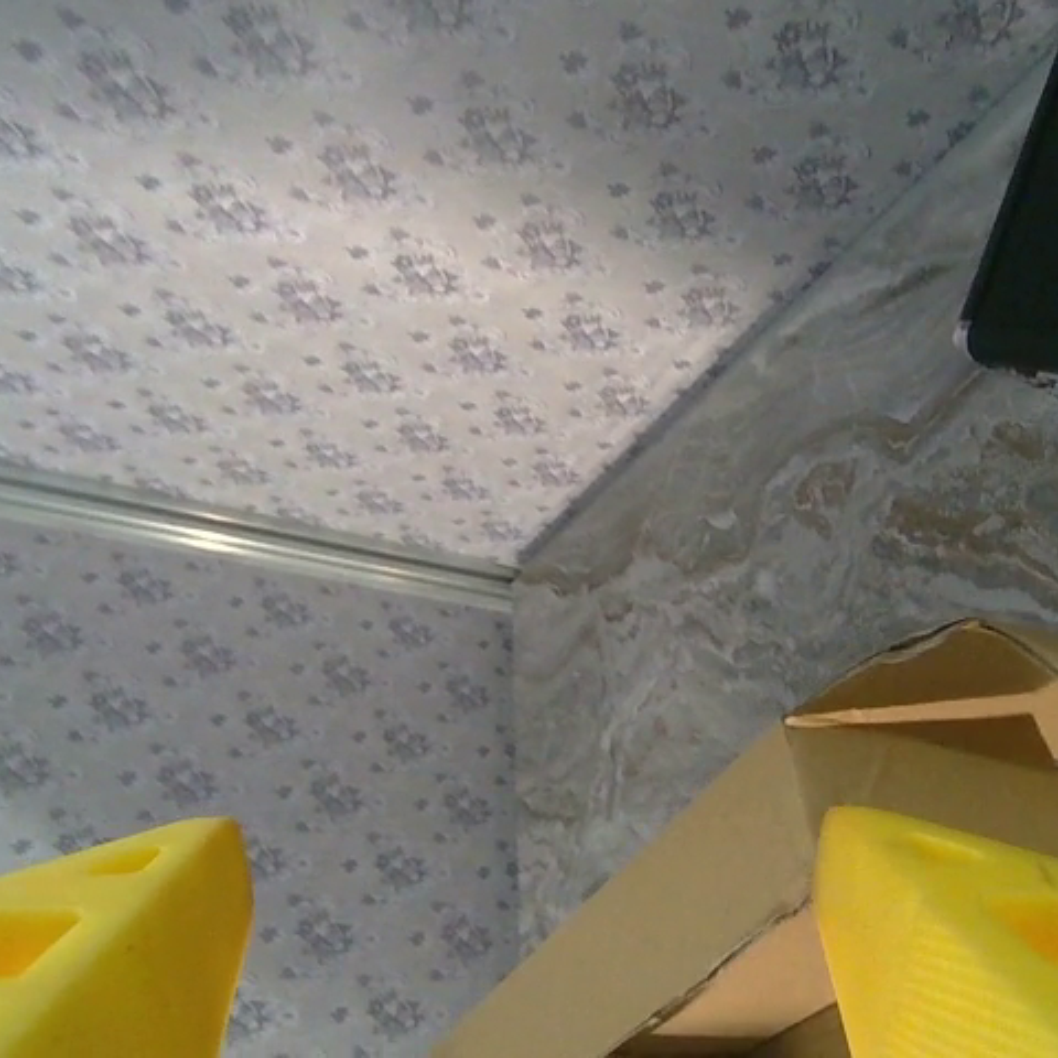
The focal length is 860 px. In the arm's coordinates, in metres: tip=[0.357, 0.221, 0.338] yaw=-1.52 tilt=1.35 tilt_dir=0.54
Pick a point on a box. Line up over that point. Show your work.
Box: pixel (1037, 739)
Where the gripper would land: right of the image
Gap right in the image ~ -0.009 m
Gap up in the image ~ 0.031 m
Image right, in the arm's axes = (cos(yaw), sin(yaw)) = (cos(-1.52), sin(-1.52)) = (0.051, -0.999)
Image up, in the arm's axes = (-sin(yaw), cos(yaw)) = (0.999, 0.051)
Move = gap right * image right + gap up * image up = -0.009 * (0.051, -0.999) + 0.031 * (0.999, 0.051) = (0.031, 0.011) m
Target = tip + move = (0.357, 0.221) + (0.031, 0.011) = (0.388, 0.232) m
Distance to move = sqrt(0.031**2 + 0.011**2) = 0.033 m
Lined up before the move (within 0.02 m)? 0.033 >= 0.02, so no
